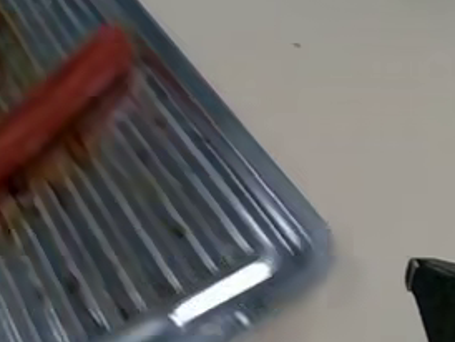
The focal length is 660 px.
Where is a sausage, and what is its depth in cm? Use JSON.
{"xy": [88, 75], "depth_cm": 24.2}
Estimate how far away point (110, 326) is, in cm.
20.2
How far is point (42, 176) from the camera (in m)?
0.231
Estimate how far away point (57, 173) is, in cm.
23.2
